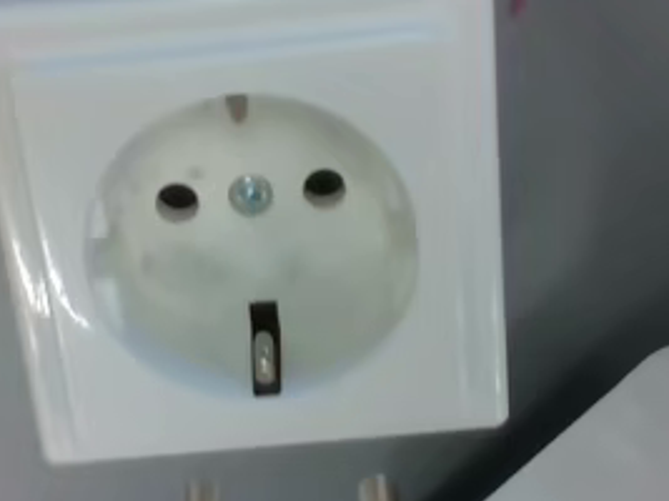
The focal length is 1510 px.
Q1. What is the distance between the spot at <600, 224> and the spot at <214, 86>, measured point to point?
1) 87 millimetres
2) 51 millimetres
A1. 1)

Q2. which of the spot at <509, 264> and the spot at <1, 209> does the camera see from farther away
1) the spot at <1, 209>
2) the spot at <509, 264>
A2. 2)

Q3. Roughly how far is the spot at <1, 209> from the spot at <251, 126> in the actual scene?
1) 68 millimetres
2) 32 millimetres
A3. 2)

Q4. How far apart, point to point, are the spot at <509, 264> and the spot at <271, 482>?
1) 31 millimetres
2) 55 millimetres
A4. 2)

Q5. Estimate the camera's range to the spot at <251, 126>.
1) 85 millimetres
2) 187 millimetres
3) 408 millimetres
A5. 2)

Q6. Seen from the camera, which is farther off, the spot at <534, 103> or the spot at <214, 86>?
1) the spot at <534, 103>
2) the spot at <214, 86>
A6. 1)

